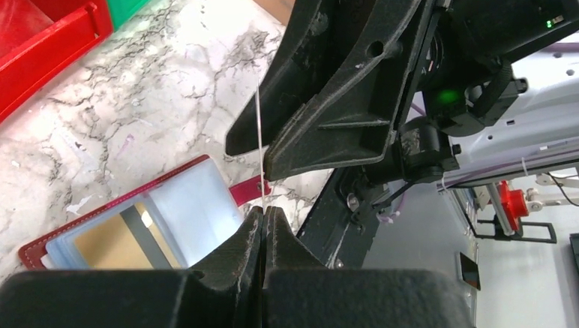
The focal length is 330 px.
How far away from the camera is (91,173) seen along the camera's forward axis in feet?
0.767

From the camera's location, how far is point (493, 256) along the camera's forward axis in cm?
260.1

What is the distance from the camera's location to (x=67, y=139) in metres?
0.227

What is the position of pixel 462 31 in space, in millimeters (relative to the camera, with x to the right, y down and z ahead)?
(116, -89, 220)

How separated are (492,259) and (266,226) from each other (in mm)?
3055

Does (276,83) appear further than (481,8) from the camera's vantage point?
No

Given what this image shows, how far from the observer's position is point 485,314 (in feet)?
7.817

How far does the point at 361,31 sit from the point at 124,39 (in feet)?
0.702

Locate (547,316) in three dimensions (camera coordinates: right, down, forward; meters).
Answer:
(1.757, 1.036, 2.192)

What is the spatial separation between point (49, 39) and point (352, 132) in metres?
0.189

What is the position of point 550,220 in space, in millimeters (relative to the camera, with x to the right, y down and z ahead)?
(2030, 439, 2524)

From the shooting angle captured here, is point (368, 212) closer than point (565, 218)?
Yes

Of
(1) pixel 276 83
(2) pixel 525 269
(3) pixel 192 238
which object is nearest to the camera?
(1) pixel 276 83

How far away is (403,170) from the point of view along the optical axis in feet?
1.529

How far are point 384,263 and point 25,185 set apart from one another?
0.473 meters

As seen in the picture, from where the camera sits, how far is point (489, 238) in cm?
240.4

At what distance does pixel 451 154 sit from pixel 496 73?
177 millimetres

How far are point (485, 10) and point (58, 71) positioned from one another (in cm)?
27.5

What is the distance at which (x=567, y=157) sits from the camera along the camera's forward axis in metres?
0.563

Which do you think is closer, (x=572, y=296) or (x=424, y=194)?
(x=424, y=194)

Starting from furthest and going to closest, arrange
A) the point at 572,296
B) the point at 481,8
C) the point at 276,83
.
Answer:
the point at 572,296 → the point at 481,8 → the point at 276,83

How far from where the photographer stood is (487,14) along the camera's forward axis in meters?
0.208

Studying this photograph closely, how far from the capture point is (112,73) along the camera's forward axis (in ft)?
0.868
